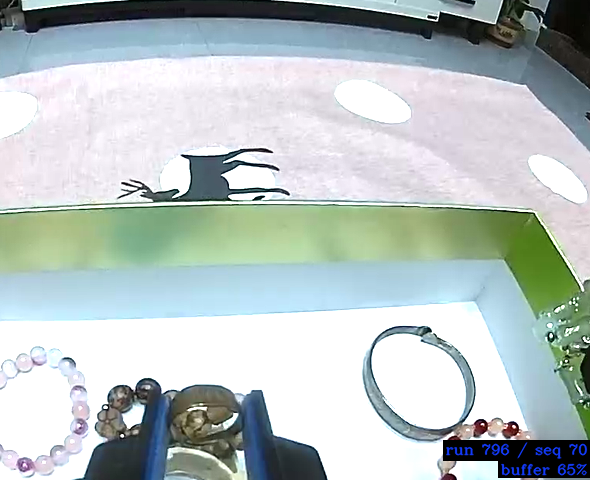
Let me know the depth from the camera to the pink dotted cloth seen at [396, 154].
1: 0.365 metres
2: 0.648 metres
1
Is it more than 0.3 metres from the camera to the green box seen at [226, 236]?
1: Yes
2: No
2
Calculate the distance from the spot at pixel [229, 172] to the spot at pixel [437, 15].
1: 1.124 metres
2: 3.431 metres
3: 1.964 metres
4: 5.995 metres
3
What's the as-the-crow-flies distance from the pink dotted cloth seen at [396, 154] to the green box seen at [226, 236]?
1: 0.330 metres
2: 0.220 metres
2
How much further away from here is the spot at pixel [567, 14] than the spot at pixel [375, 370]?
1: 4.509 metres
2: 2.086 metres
2
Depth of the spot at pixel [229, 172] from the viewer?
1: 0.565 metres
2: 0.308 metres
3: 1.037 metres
2
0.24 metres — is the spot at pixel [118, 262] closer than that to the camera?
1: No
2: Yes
2
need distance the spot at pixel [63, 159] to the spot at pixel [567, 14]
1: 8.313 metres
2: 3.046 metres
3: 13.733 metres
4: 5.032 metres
2
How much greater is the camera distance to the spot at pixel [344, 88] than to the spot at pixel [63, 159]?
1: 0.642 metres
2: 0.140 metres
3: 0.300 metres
2
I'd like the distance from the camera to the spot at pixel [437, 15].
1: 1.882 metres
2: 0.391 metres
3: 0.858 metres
1
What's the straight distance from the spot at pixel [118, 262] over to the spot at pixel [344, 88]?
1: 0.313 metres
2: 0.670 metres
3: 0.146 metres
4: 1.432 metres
1
